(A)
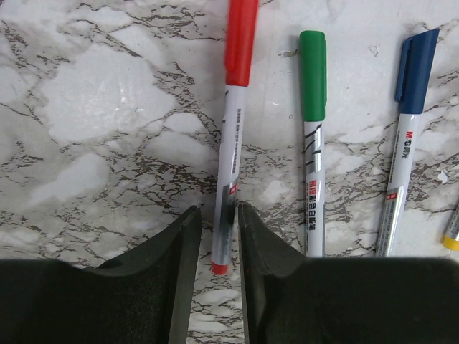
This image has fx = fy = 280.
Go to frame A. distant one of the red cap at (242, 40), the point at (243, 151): point at (243, 151)
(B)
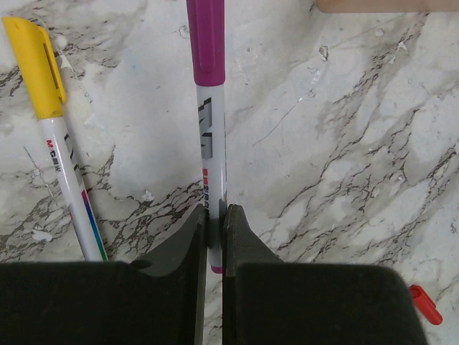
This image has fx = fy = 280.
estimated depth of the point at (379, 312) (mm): 31
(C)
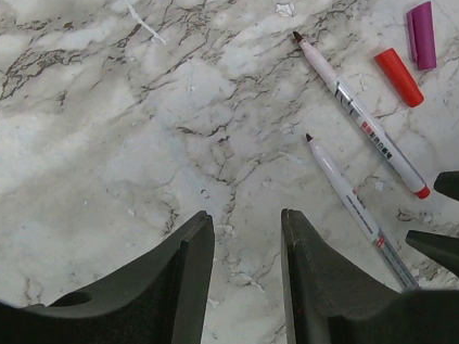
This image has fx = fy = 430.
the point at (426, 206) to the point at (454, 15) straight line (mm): 130
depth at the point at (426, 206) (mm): 276
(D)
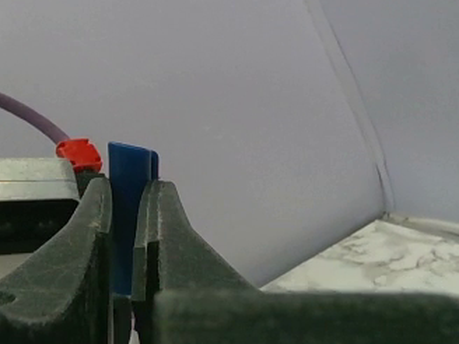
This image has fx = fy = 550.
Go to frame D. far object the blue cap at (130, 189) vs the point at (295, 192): point at (295, 192)
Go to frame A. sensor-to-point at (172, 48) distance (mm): 128
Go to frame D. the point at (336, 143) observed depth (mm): 938
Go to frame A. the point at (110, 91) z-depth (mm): 128
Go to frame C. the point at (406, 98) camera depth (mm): 260
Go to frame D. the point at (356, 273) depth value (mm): 818
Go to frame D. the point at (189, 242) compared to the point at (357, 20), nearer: point at (189, 242)
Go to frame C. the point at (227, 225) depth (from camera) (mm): 245
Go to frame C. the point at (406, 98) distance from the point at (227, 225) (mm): 137
